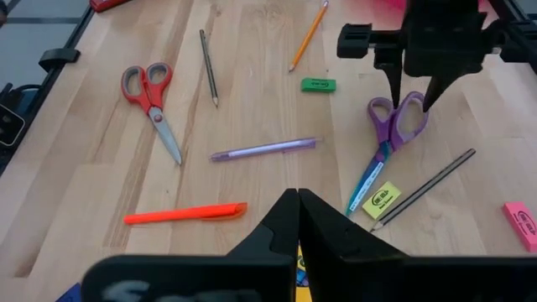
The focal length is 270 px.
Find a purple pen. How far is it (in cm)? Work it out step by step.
Location: (300, 143)
Endpoints: (210, 158), (317, 141)
Size in the image = √((317 − 210)² + (158 − 141)²) = 108 px
Real size ≈ 13.3 cm
Depth = focal length × real size / size in the image = 270 × 13.3 / 108 = 33.2 cm
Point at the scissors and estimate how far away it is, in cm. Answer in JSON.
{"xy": [148, 97], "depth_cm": 38.2}
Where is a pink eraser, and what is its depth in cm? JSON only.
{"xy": [518, 215], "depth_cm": 28.3}
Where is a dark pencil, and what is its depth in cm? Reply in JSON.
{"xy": [202, 33], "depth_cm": 45.6}
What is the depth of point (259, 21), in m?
0.471
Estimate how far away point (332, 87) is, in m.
0.381
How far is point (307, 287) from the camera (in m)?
0.255
